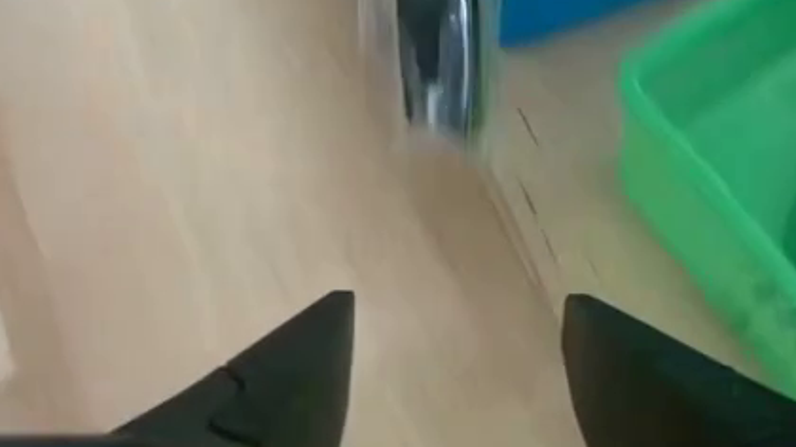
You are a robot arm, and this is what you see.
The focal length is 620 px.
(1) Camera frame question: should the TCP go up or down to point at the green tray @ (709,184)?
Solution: Looks like up.
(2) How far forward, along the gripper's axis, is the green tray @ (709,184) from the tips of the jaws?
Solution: 18 mm more.
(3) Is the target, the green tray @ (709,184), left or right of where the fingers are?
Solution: From what I can see, right.
